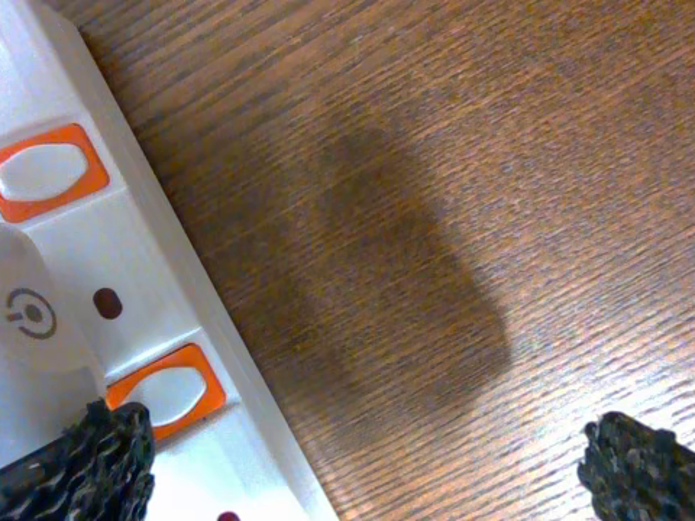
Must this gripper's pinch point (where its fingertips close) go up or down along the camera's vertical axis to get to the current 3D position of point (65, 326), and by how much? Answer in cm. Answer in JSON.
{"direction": "up", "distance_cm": 2.3}

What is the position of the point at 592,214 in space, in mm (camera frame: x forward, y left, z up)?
(115, -62, 12)

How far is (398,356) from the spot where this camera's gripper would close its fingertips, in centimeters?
3.0

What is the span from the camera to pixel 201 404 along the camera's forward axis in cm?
10.5

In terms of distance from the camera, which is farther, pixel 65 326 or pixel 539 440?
pixel 539 440

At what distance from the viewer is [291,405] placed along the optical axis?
12.5 cm

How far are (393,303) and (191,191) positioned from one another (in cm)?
6.0

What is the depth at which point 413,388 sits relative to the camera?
12.2 cm

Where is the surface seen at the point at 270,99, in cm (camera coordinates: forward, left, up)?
(12.2, 2.0, 4.1)

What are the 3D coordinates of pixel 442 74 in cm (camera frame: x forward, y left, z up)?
(11.7, -2.4, 4.7)

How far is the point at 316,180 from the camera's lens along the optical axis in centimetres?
12.2

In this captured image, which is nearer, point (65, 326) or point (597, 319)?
point (65, 326)

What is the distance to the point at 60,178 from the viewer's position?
0.10m

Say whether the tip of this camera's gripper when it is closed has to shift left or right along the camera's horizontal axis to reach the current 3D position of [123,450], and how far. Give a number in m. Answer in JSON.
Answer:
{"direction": "left", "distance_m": 0.046}

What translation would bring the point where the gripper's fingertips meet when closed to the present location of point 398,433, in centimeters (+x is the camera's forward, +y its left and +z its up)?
(2.9, -0.8, -1.1)

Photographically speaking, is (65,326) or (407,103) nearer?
(65,326)

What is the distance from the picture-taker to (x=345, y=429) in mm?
124

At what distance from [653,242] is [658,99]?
0.117 feet

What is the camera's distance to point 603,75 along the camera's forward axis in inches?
4.43

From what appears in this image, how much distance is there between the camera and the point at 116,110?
0.398 feet

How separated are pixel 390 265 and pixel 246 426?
5.1 cm

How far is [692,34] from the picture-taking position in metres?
0.11

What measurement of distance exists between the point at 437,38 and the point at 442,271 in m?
0.06

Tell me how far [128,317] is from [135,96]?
60 millimetres

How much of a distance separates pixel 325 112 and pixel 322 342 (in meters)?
0.06
